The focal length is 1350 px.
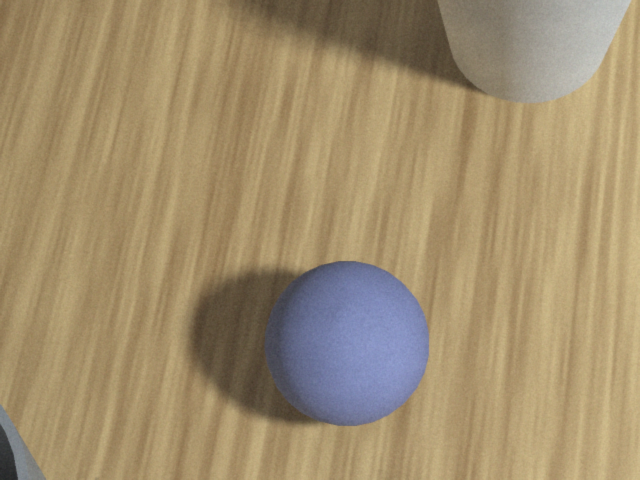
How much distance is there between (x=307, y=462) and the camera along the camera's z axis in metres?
0.48

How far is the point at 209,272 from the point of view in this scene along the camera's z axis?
1.677 ft

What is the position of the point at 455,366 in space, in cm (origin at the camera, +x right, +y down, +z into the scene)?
(4.9, 4.6, 48.8)

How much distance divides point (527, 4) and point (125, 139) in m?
0.18

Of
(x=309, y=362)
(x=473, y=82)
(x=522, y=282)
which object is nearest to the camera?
(x=309, y=362)

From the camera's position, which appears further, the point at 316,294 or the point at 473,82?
the point at 473,82

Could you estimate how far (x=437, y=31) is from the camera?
544 mm

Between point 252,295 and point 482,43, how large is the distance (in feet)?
0.41

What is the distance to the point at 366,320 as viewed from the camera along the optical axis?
43.8 centimetres

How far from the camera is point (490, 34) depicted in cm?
47.5

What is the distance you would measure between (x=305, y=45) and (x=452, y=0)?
9.2cm

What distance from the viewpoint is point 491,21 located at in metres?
0.47

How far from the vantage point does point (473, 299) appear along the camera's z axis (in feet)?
1.63

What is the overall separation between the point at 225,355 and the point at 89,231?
7.6 cm

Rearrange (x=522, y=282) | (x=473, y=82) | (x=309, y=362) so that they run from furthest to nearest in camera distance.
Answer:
1. (x=473, y=82)
2. (x=522, y=282)
3. (x=309, y=362)

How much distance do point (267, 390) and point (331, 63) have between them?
13.8cm

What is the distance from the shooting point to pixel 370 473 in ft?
1.56

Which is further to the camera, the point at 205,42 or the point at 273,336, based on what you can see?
the point at 205,42

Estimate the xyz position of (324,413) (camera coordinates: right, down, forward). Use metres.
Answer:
(0.002, 0.058, 0.449)

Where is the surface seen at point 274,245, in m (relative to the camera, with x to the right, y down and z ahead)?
(-0.017, 0.002, 0.513)

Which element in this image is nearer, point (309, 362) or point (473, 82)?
point (309, 362)

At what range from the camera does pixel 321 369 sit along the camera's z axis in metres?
0.44
